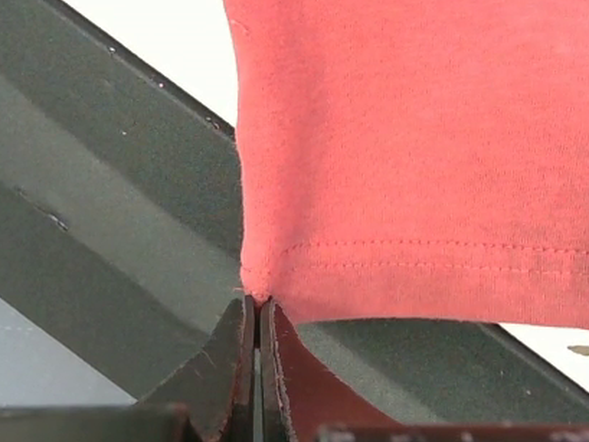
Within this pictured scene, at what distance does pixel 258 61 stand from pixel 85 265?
9.8 centimetres

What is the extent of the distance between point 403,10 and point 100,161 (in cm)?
9.8

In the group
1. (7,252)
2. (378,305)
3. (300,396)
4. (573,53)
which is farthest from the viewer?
(7,252)

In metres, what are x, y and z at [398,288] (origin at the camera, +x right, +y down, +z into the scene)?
(0.027, 0.018, 0.148)

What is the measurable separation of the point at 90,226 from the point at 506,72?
12.9 cm

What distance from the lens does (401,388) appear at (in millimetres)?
175

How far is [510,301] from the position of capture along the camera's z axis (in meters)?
0.146

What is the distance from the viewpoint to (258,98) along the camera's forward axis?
0.441 ft

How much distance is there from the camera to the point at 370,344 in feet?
0.563

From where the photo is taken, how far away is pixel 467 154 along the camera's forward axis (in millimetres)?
136

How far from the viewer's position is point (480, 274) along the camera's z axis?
145mm

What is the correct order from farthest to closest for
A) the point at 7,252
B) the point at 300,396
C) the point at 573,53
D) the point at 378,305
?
1. the point at 7,252
2. the point at 378,305
3. the point at 573,53
4. the point at 300,396

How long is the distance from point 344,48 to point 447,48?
0.022 meters

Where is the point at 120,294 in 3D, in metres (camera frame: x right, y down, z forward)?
(-0.059, 0.025, 0.188)

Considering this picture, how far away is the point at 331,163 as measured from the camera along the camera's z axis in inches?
5.49

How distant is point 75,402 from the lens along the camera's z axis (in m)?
0.220

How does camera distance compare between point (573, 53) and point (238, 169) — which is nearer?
point (573, 53)

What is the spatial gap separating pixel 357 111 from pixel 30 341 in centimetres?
15.7

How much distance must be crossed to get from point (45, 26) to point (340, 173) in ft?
0.308

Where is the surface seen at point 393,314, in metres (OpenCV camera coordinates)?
(0.026, 0.025, 0.152)

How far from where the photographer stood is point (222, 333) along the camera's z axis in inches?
4.53

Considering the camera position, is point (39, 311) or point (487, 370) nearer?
point (487, 370)

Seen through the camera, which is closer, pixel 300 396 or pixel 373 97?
pixel 300 396
